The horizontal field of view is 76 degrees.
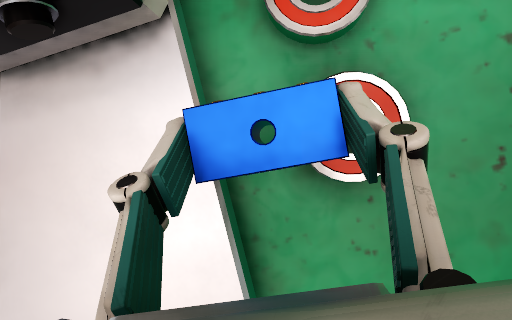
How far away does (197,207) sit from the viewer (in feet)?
0.90

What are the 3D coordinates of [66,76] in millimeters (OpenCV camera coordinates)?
(-164, -72, 287)

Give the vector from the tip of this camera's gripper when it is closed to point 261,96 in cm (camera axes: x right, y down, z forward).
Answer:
(-0.2, -1.8, -0.5)

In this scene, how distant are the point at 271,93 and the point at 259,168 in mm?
38

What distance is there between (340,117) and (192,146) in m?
0.08

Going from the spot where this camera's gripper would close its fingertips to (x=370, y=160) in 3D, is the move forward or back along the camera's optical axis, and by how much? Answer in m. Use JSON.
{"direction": "back", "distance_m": 0.041}

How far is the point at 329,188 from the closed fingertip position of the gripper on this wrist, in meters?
0.14

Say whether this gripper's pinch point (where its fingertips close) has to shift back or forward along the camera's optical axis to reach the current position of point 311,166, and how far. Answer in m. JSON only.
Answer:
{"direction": "forward", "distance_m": 0.097}

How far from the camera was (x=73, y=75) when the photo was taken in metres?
0.29

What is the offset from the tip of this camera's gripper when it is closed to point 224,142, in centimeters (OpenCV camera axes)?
(-2.1, 0.5, -0.1)

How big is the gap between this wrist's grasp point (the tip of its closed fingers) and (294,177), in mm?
129

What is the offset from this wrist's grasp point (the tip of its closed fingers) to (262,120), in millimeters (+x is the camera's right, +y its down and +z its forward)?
(-1, -6, -3)

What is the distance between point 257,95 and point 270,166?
1.44 inches

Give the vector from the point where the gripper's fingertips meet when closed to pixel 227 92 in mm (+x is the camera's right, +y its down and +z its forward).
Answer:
(-30, -47, 127)

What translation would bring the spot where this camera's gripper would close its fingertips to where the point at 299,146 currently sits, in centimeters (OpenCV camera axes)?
(1.8, 0.7, -0.6)

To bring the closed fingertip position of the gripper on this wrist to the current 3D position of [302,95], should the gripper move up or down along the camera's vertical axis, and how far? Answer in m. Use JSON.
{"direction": "up", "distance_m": 0.018}

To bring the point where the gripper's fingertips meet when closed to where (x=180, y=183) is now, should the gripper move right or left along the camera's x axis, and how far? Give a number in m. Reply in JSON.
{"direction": "left", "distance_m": 0.040}

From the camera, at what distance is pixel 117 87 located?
28.1 centimetres

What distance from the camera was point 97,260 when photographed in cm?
29.0

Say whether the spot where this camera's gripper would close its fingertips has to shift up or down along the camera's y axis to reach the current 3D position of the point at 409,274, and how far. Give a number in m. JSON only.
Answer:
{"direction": "down", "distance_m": 0.039}
